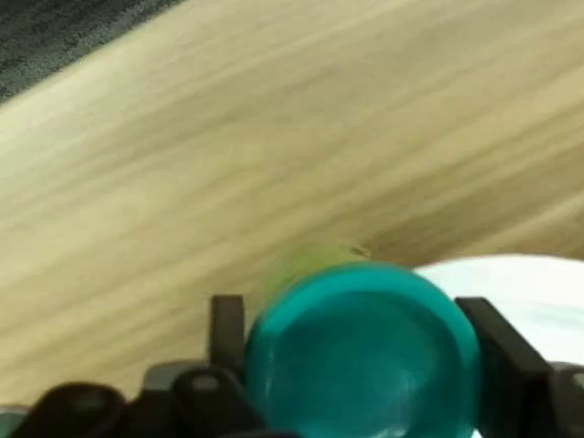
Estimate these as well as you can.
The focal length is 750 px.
Camera-to-spot at (220, 12) range (millimetres)? Just the number. -> 246
Please verify whether the lens is less than 160 millimetres from the spot at (90, 395). True or false? -> true
what depth is the spot at (90, 146) at
In millimetres, please. Just the number. -> 251
For this image, determine the depth of the spot at (335, 201). In millimetres, please. Just the number. -> 268
What depth does the camera see the spot at (465, 75) at (millimetres)? Just the number. -> 263
Estimate depth: the spot at (215, 105). In millimetres, please. Just the number. -> 253
